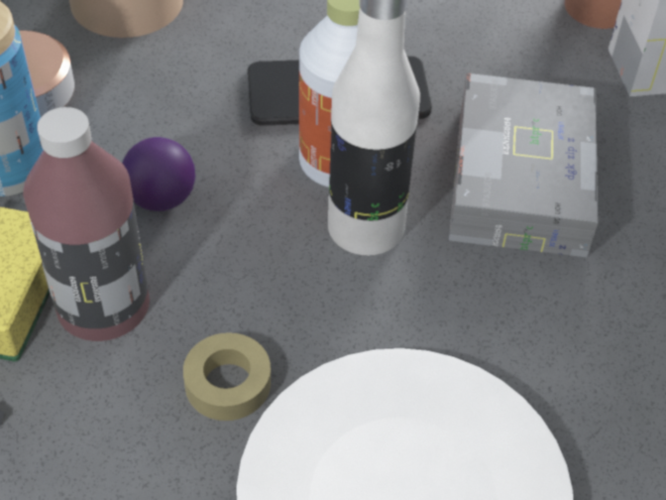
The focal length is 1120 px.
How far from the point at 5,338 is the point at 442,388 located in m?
0.297

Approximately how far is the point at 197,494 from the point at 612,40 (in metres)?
0.554

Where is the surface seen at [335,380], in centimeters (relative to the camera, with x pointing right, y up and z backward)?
(0.2, -8.9, -76.4)

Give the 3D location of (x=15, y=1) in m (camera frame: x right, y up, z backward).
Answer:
(-0.289, 0.226, -1.030)

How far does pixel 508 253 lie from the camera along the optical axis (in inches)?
33.78

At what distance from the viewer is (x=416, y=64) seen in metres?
0.979

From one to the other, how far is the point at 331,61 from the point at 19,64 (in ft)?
0.725

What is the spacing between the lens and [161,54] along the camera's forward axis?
0.991 meters

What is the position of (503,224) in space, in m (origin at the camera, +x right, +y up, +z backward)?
(0.129, 0.019, -0.841)

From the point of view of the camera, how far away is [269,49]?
999mm

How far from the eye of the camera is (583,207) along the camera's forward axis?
83.3 cm

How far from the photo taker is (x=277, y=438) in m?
0.735

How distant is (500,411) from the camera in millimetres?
753

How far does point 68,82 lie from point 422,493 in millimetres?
456

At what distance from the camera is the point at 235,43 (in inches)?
39.47

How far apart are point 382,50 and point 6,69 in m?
0.270

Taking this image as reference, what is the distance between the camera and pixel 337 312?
0.819m
